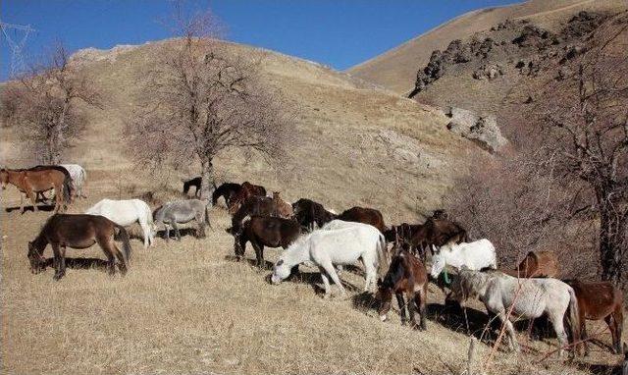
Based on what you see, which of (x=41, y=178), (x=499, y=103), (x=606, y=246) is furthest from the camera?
(x=499, y=103)

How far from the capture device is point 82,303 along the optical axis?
1038cm

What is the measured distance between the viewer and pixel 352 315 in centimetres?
1040

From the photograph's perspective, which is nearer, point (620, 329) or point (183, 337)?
point (183, 337)

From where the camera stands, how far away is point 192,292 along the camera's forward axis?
11578mm

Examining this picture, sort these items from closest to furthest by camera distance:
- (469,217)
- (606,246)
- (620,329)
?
(620,329) → (606,246) → (469,217)

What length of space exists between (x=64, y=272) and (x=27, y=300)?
76.4 inches

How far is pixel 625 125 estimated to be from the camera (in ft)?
43.9

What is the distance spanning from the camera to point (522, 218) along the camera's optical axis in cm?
1573

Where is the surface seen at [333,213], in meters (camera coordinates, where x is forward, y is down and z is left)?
(20.12, 1.00, -0.73)

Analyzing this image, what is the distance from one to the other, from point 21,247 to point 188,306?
832cm

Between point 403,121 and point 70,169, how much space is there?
35274 mm

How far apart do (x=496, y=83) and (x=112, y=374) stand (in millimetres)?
78859

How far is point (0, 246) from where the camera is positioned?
15594 mm

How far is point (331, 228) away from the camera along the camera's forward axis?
14.2 metres

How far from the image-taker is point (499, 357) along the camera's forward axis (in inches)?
374

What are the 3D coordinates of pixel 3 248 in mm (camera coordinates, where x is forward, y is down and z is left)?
(15484, 1806, 9144)

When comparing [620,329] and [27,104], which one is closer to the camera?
[620,329]

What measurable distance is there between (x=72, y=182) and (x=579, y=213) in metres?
18.6

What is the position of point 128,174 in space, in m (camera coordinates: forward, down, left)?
(30.05, -0.76, 10.62)

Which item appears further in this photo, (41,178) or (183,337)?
(41,178)

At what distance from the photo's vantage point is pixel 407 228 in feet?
59.4

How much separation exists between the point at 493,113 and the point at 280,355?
64.2 metres
